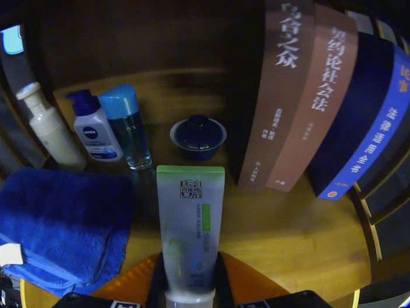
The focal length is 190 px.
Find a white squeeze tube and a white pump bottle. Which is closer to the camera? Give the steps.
White squeeze tube: pixel (190, 225), depth: about 11.0 cm
White pump bottle: pixel (50, 128), depth: about 21.0 cm
Comparison: 11.0 < 21.0
Closer: white squeeze tube
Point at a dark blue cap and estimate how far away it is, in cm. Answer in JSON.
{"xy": [85, 103], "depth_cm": 20.8}
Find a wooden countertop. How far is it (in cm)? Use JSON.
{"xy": [291, 236], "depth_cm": 20.5}
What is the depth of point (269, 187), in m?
0.246
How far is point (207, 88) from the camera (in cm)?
28.7
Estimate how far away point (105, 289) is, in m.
0.082
